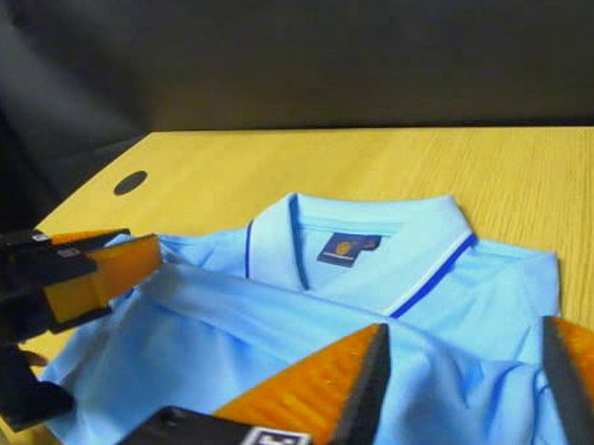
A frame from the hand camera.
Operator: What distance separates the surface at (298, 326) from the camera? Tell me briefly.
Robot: Maybe 0.249 meters.
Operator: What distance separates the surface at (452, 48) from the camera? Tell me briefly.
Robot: Maybe 0.300 meters.
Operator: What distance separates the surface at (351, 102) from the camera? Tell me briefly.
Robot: Maybe 0.403 meters.
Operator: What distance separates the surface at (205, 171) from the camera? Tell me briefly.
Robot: Maybe 0.488 meters.
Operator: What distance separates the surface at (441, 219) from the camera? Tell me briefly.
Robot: Maybe 0.273 meters.
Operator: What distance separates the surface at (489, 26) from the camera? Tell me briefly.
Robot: Maybe 0.267 meters.
